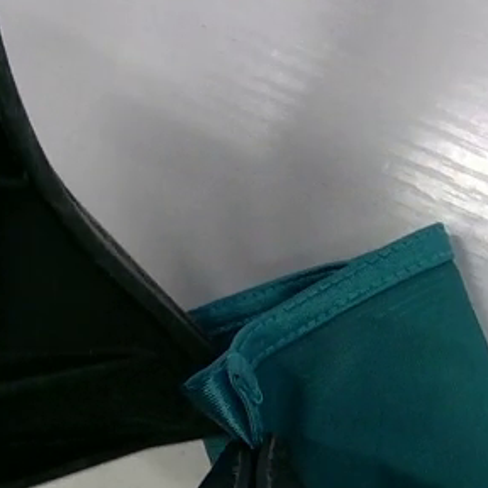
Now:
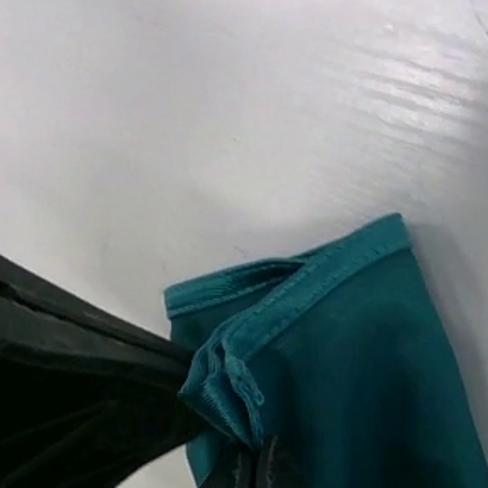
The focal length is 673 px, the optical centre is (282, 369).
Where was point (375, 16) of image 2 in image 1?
[486, 93]
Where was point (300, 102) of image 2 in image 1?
[386, 170]
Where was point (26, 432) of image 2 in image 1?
moved
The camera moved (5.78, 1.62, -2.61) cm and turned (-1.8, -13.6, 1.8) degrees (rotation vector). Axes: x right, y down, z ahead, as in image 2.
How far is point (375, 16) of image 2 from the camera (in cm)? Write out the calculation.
Match in image 1: (486, 93)
Lens distortion: small
With the camera's turn undone = (486, 93) rotated by (1.8, 13.6, -1.8) degrees = (672, 26)
Shift in x = 672 - 375 = 297 px
Pixels from centre = 672 - 282 = 390 px
Depth = (focal length * move right - pixels from centre * move ahead) / shift = (673 * 5.78 - 390 * (-2.61)) / 297 = (3889.94 - (-1017.9)) / 297 = 4907.84 / 297 = 16.5 cm
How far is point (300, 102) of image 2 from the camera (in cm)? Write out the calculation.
Match in image 1: (386, 170)
Lens distortion: small
With the camera's turn undone = (386, 170) rotated by (1.8, 13.6, -1.8) degrees = (554, 126)
Shift in x = 554 - 300 = 254 px
Pixels from centre = 554 - 282 = 272 px
Depth = (focal length * move right - pixels from centre * move ahead) / shift = (673 * 5.78 - 272 * (-2.61)) / 254 = (3889.94 - (-709.92)) / 254 = 4599.86 / 254 = 18.1 cm
